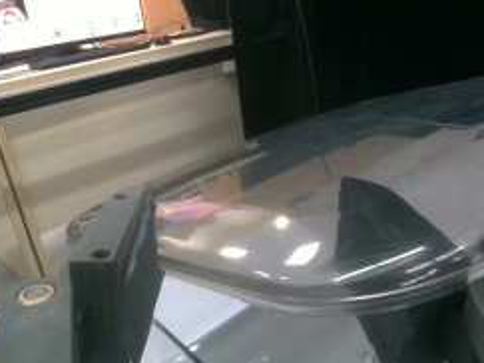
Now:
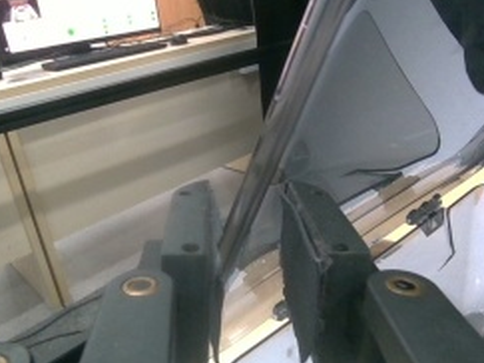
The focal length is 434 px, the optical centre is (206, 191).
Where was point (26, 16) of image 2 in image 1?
[14, 19]
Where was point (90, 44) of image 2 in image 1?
[77, 46]
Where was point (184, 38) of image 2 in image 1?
[167, 39]
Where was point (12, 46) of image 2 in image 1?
[1, 47]
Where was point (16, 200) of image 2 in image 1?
[3, 193]
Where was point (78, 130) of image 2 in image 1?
[64, 126]
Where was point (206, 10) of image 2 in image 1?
[191, 14]
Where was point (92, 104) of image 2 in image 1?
[71, 96]
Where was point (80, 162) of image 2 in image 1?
[66, 157]
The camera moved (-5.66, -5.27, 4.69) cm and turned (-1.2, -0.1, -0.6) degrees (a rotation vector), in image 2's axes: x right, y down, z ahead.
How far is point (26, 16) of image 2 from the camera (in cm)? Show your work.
Match in image 1: (14, 19)
Lens distortion: small
Corrected for the turn = (14, 19) rotated by (1.2, 0.1, 0.6) degrees = (15, 7)
Parallax in x = 15 − 26 = -11 px
Pixels from centre = 15 − 206 = -191 px
Depth = (focal length × move right − pixels from centre × move ahead) ÷ parallax = (434 × (-5.66) − (-191) × 4.69) ÷ (-11) = (-2456.44 − (-895.79)) ÷ (-11) = -1560.65 ÷ (-11) = 141.9 cm
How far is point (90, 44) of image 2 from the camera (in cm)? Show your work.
Match in image 1: (77, 46)
Lens distortion: small
Corrected for the turn = (77, 46) rotated by (1.2, 0.1, 0.6) degrees = (78, 35)
Parallax in x = 78 − 90 = -12 px
Pixels from centre = 78 − 206 = -128 px
Depth = (focal length × move right − pixels from centre × move ahead) ÷ parallax = (434 × (-5.66) − (-128) × 4.69) ÷ (-12) = (-2456.44 − (-600.32)) ÷ (-12) = -1856.12 ÷ (-12) = 154.7 cm
